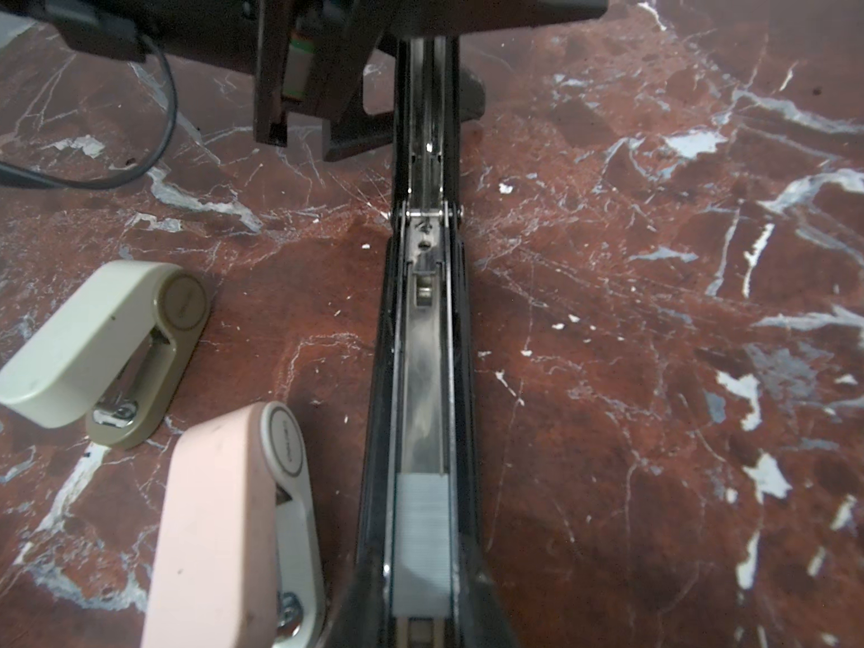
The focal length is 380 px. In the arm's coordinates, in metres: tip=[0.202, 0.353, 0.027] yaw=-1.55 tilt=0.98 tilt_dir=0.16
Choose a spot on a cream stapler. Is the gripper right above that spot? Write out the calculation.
Cream stapler: pixel (84, 342)
Spot straight below the gripper: (411, 554)
Gap right in the picture ≈ -0.100 m
Gap up in the picture ≈ 0.056 m
Picture right, in the arm's axes = (cos(yaw), sin(yaw)) = (cos(-1.55), sin(-1.55)) = (0.021, -1.000)
Picture up, in the arm's axes = (-sin(yaw), cos(yaw)) = (1.000, 0.021)
Move = gap right × picture right + gap up × picture up = -0.100 × (0.021, -1.000) + 0.056 × (1.000, 0.021) = (0.054, 0.101) m
New position = tip + move = (0.202, 0.353) + (0.054, 0.101) = (0.256, 0.454) m
Length of the move = √(0.054² + 0.101²) = 0.115 m
Lined up (within 0.02 m)? 0.115 ≥ 0.02, so no
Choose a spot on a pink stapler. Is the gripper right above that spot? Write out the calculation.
Pink stapler: pixel (218, 524)
Spot straight below the gripper: (411, 554)
Gap right in the picture ≈ -0.042 m
Gap up in the picture ≈ 0.006 m
Picture right, in the arm's axes = (cos(yaw), sin(yaw)) = (cos(-1.55), sin(-1.55)) = (0.021, -1.000)
Picture up, in the arm's axes = (-sin(yaw), cos(yaw)) = (1.000, 0.021)
Move = gap right × picture right + gap up × picture up = -0.042 × (0.021, -1.000) + 0.006 × (1.000, 0.021) = (0.005, 0.042) m
New position = tip + move = (0.202, 0.353) + (0.005, 0.042) = (0.207, 0.395) m
Length of the move = √(0.005² + 0.042²) = 0.042 m
Lined up (within 0.02 m)? 0.042 ≥ 0.02, so no
